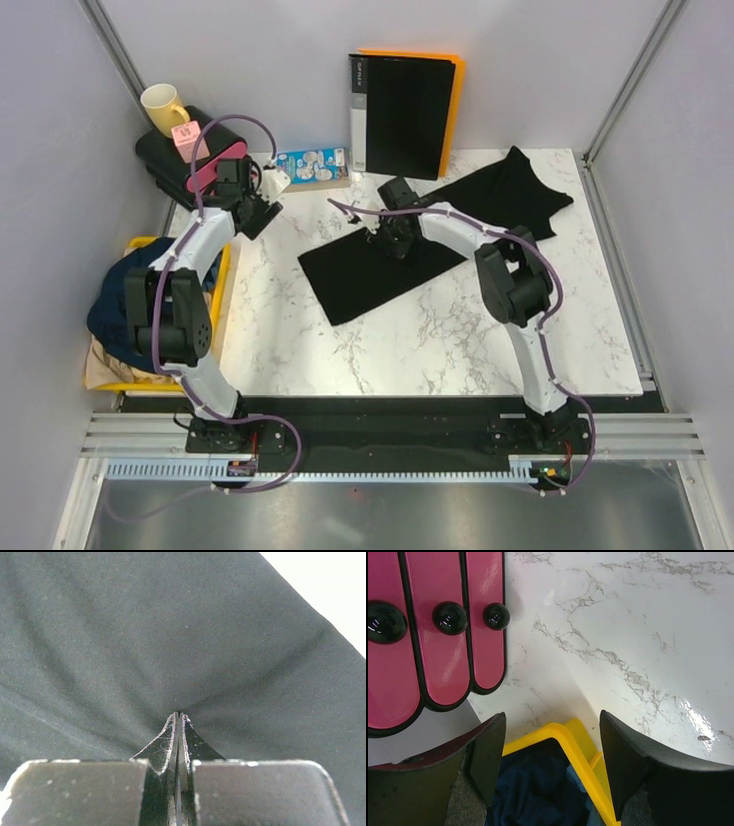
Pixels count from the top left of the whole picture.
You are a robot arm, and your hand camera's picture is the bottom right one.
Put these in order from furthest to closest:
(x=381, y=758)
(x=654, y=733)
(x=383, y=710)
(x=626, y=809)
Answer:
(x=381, y=758), (x=654, y=733), (x=383, y=710), (x=626, y=809)

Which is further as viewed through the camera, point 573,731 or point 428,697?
point 573,731

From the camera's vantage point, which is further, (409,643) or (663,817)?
(409,643)

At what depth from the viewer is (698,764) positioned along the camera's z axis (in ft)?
0.210

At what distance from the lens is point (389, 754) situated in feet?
1.034

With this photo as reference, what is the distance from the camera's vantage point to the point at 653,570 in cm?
19.5

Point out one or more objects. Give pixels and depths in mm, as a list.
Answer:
- blue shirt [534,791]: 224 mm
- yellow bin [583,763]: 222 mm

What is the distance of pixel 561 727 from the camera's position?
0.743 ft

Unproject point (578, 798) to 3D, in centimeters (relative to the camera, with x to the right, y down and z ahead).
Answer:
(2.5, 11.3, 23.2)

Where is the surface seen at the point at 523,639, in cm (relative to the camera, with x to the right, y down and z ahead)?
(-3.9, -6.4, 28.5)

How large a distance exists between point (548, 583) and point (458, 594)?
95mm

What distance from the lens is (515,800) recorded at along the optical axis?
0.735 feet

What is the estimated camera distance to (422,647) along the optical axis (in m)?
0.198

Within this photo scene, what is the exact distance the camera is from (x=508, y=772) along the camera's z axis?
9.21 inches

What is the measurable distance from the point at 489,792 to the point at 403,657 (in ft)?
0.466

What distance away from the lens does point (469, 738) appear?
0.099 meters

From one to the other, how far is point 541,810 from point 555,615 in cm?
20.8

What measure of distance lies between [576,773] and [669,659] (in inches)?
5.68
